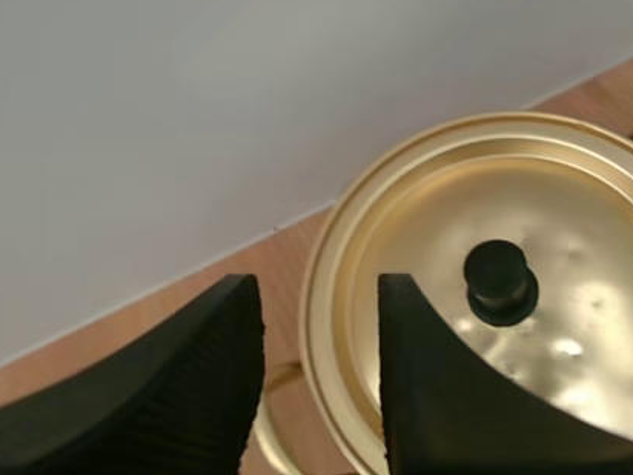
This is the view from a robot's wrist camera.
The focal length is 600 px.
Q: Is the gripper opening of 4.8 cm too narrow to fit around the black knob? Format: JSON
A: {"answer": false}
Q: Say right or left: which way should the lid move to be centred horizontally in this photo? Format: JSON
A: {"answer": "left"}
Q: Where the lid at <550, 239> currently is, that's where the black knob at <503, 288> should go; what's the move in the camera's left/right, up/down and forward/back directions? [cm] Positive means right and up and forward. Format: JSON
A: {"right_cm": 2.5, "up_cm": 1.3, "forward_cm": 3.0}
